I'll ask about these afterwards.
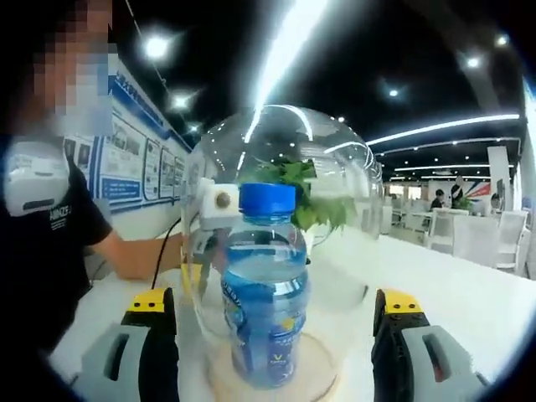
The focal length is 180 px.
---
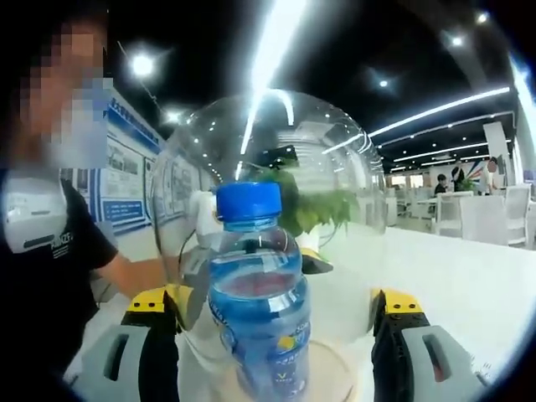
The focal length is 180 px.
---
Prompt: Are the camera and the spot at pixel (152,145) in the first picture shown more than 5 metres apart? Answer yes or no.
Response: no

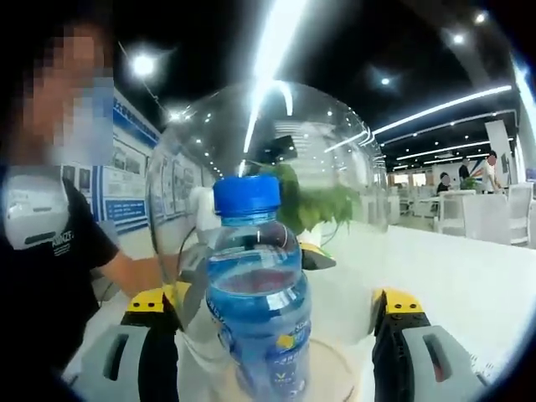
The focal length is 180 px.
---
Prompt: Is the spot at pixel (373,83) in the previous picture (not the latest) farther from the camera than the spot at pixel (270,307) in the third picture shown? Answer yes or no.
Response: yes

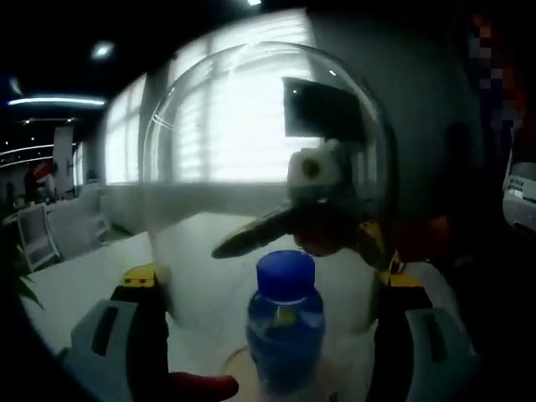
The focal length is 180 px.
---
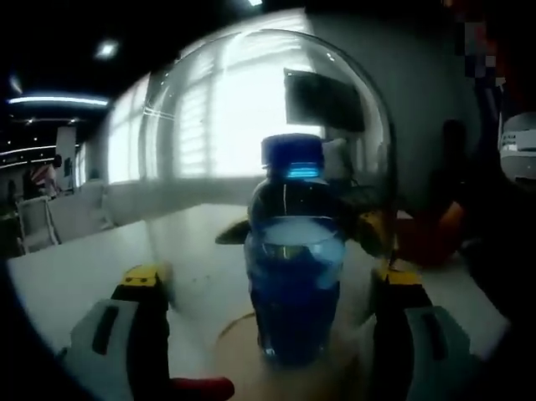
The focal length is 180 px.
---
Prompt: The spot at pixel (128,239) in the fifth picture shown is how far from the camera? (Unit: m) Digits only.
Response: 0.45

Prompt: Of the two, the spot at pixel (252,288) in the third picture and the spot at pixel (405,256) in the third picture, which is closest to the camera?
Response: spot at pixel (252,288) in the third picture

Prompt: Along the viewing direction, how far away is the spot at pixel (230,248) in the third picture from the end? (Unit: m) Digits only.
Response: 0.09

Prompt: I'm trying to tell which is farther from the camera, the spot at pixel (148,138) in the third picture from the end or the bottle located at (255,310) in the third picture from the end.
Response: spot at pixel (148,138) in the third picture from the end

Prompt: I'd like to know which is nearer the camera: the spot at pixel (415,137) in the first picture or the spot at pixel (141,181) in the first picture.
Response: spot at pixel (141,181) in the first picture

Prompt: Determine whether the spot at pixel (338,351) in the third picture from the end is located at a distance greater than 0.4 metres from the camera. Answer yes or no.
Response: no

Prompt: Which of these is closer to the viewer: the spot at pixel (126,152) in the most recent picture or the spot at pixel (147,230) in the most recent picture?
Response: spot at pixel (147,230) in the most recent picture

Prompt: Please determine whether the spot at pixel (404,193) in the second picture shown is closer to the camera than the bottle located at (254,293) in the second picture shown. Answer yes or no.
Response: no

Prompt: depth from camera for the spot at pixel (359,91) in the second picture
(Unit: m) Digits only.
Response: 2.33

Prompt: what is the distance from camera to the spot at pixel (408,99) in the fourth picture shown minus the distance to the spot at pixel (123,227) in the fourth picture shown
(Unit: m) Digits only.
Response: -1.42

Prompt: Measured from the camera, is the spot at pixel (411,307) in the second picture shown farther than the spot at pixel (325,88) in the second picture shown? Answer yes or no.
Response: no

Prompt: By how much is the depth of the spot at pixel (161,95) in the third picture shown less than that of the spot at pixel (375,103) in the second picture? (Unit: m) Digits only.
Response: 0.42

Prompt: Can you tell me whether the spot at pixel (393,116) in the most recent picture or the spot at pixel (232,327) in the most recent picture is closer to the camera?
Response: spot at pixel (232,327) in the most recent picture

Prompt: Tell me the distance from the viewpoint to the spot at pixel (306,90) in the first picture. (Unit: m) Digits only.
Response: 2.53

